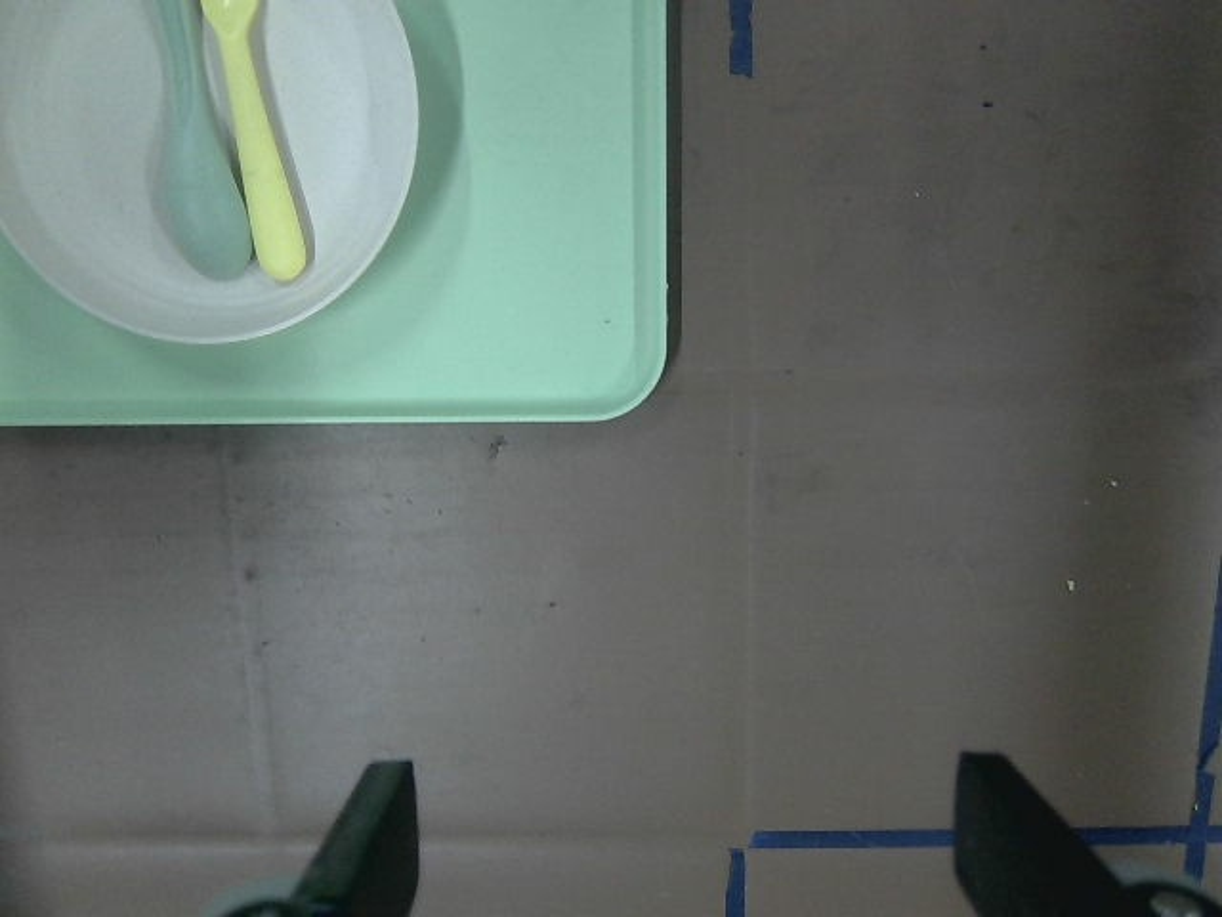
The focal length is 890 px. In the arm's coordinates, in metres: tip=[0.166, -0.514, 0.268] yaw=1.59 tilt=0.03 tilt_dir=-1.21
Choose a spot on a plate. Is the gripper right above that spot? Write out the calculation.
Plate: at (83, 77)
Going straight down, the gripper lands at: (654, 511)
Offset right in the image ≈ -0.251 m
Offset up in the image ≈ 0.203 m
Image right, in the arm's axes = (cos(yaw), sin(yaw)) = (cos(1.59), sin(1.59)) = (-0.019, 1.000)
Image up, in the arm's axes = (-sin(yaw), cos(yaw)) = (-1.000, -0.019)
Move = offset right · image right + offset up · image up = -0.251 · (-0.019, 1.000) + 0.203 · (-1.000, -0.019) = (-0.198, -0.255) m
Goal = tip + move = (0.166, -0.514) + (-0.198, -0.255) = (-0.032, -0.769) m
Length of the move = √((-0.198)² + (-0.255)²) = 0.323 m
Lined up (within 0.02 m)? 0.323 ≥ 0.02, so no
